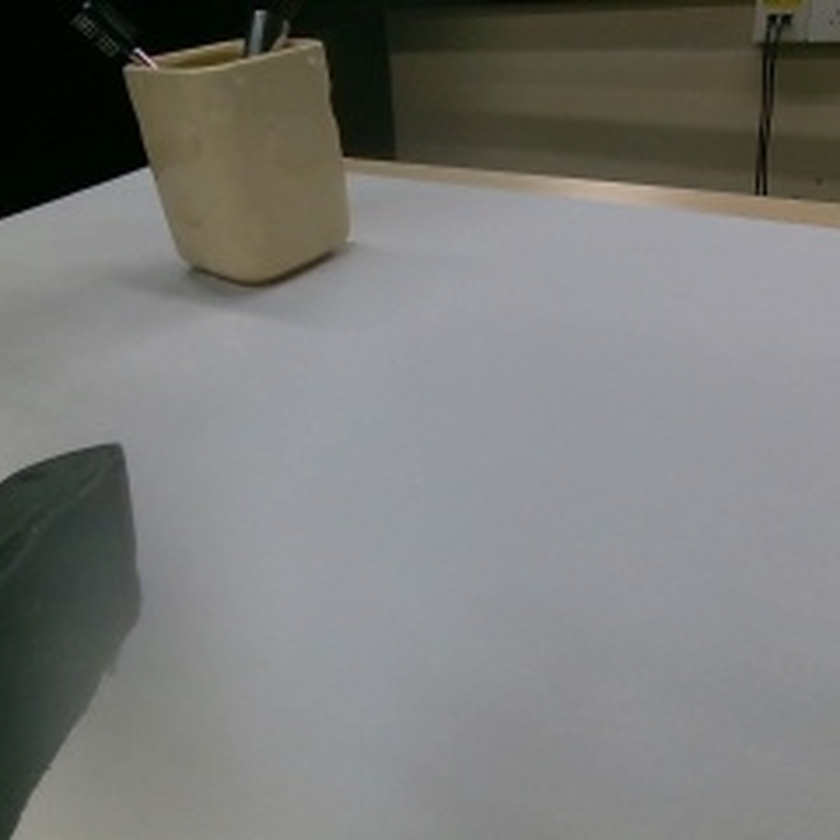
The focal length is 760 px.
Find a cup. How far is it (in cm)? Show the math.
Pixel: (239, 166)
Endpoints: (155, 179), (337, 145)
Span in pixels = sqrt((337 - 155)^2 + (179 - 145)^2) = 185 px
Physical span ≈ 9.7 cm
Depth = focal length * physical span / span in pixels = 760 * 9.7 / 185 = 39.8 cm
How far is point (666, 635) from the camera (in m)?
0.19
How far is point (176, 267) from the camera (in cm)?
44.3
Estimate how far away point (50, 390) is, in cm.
33.2
